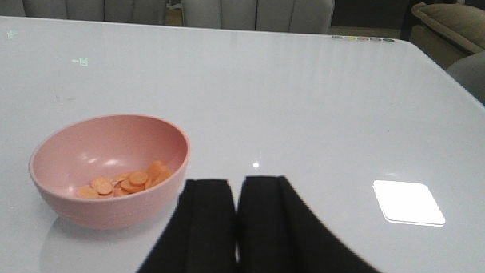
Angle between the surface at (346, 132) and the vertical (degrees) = 90°
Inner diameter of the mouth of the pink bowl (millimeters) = 133mm
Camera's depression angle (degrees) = 32°
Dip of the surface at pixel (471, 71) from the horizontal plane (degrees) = 52°
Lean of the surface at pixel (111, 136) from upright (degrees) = 28°
